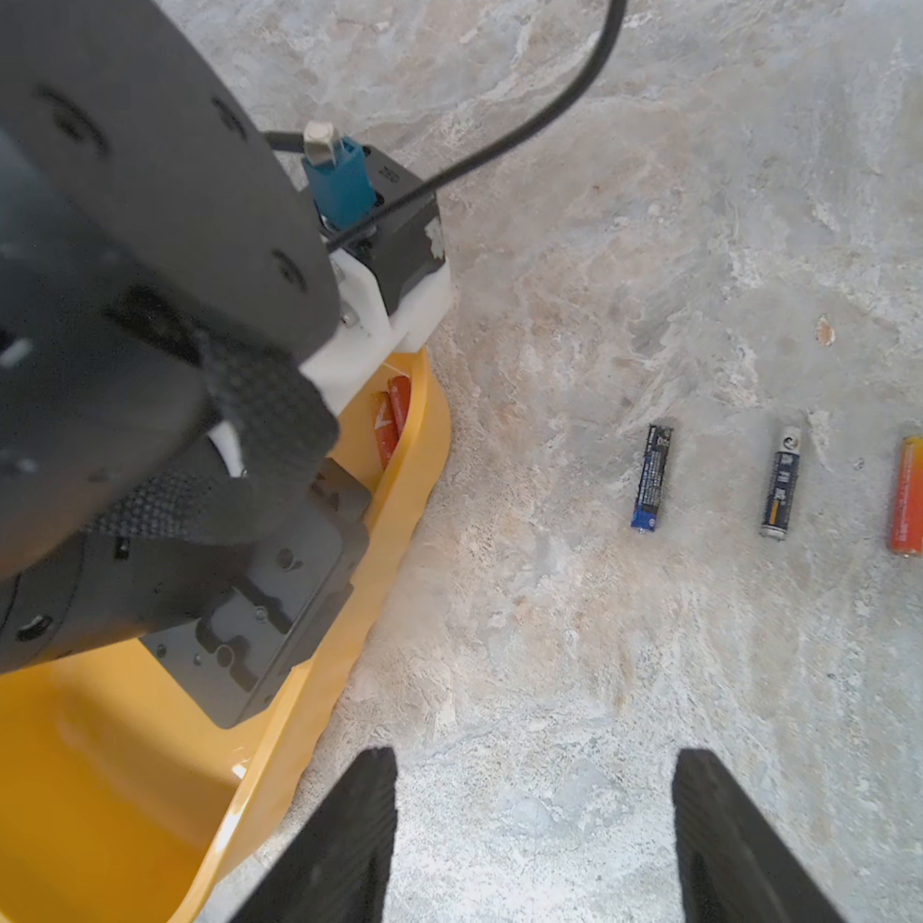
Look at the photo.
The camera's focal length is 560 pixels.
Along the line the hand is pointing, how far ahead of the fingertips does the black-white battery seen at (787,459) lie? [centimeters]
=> Looks like 14.0 centimeters.
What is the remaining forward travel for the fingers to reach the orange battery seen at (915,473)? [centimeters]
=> 12.9 centimeters from the fingertips.
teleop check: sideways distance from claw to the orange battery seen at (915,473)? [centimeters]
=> 14.6 centimeters right, roughly.
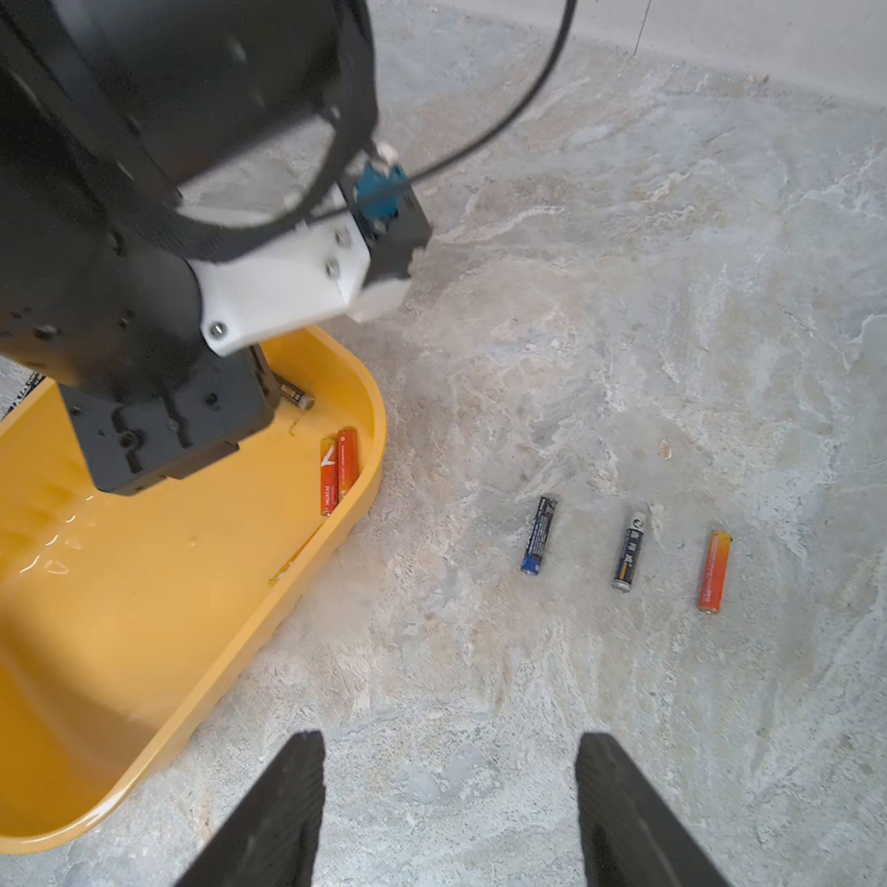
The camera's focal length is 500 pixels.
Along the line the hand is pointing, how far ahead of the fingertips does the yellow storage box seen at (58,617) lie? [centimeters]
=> Looks like 15.6 centimeters.
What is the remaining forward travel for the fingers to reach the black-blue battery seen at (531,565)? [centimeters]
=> 16.7 centimeters from the fingertips.
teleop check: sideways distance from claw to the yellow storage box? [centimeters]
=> 22.6 centimeters left, roughly.
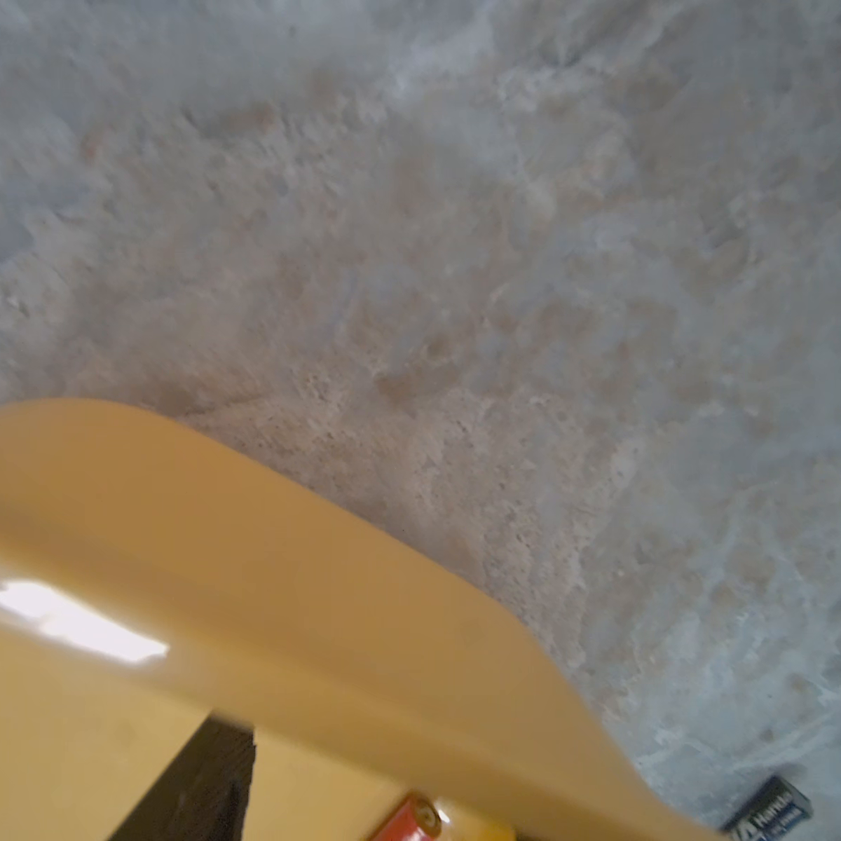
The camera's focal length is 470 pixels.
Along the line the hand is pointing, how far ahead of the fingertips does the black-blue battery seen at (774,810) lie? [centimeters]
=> Looks like 1.8 centimeters.
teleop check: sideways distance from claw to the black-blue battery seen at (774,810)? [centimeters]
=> 11.7 centimeters right, roughly.
